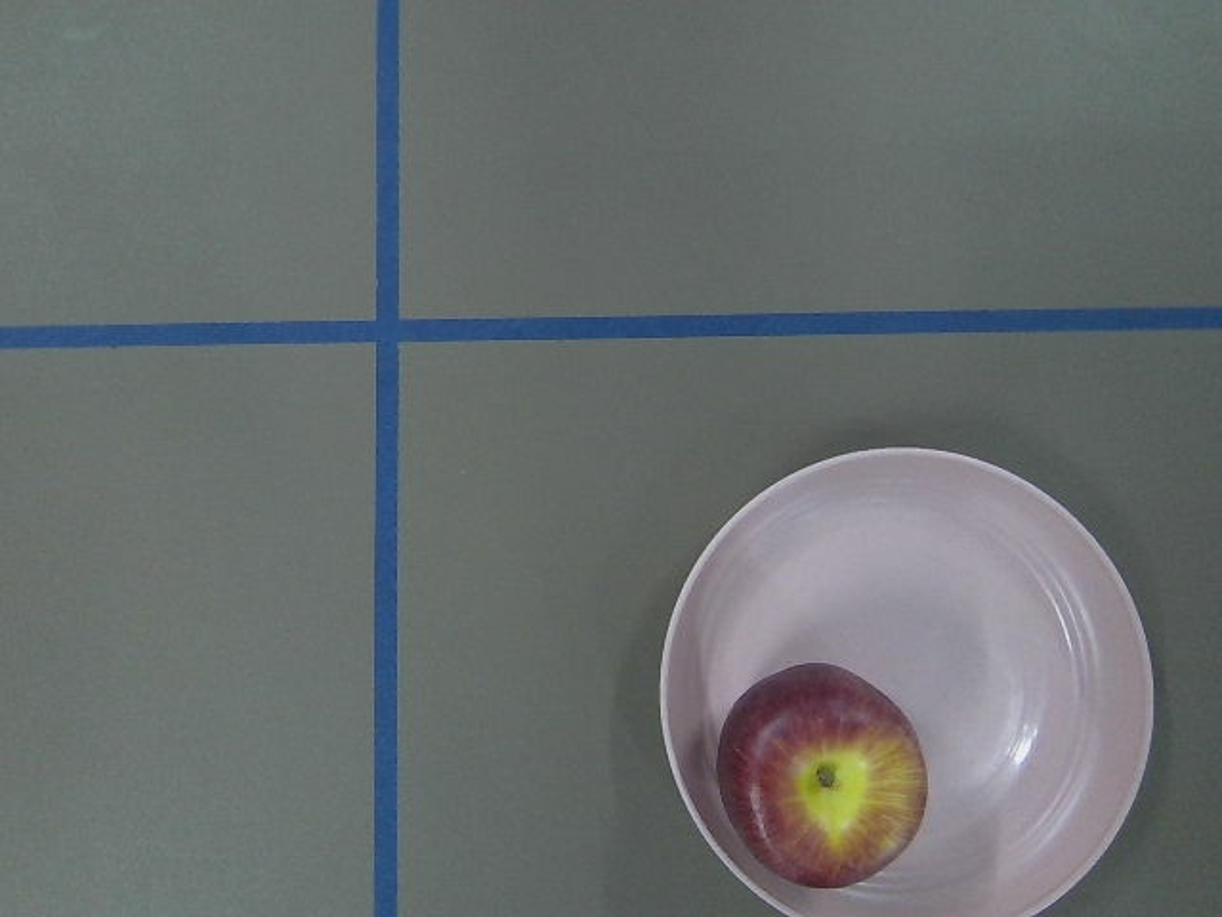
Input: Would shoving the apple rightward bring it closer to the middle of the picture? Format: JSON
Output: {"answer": "no"}
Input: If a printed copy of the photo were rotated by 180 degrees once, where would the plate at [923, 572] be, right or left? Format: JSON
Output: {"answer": "left"}
